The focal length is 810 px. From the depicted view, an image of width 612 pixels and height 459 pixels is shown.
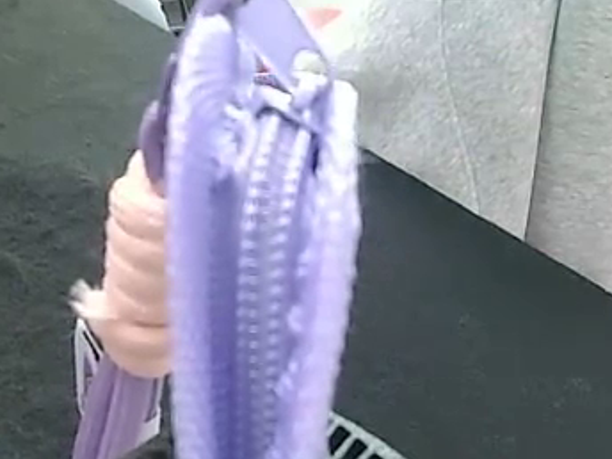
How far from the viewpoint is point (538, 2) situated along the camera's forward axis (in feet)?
1.56

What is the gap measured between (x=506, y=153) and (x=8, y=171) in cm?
29.8

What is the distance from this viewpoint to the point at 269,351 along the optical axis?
10.4cm

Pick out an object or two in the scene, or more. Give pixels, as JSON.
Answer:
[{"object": "pink charm", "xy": [134, 274]}]

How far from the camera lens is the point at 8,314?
0.35m

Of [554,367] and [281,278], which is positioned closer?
[281,278]

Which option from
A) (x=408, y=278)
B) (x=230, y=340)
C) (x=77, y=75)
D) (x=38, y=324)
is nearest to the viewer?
(x=230, y=340)

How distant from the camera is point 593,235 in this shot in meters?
0.55

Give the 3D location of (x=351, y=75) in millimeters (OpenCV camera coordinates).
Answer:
(31, -104, 551)

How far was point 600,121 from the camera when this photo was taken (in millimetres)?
505

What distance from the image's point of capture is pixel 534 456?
0.36 meters

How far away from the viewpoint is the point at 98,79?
0.54 m

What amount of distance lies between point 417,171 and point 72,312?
0.27 meters

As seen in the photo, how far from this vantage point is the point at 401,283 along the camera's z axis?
441 millimetres

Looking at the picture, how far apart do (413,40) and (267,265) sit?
43.6cm

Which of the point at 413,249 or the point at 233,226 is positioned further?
the point at 413,249

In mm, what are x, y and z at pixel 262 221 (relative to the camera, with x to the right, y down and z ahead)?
(-6, -1, 107)

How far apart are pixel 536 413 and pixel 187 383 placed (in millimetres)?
320
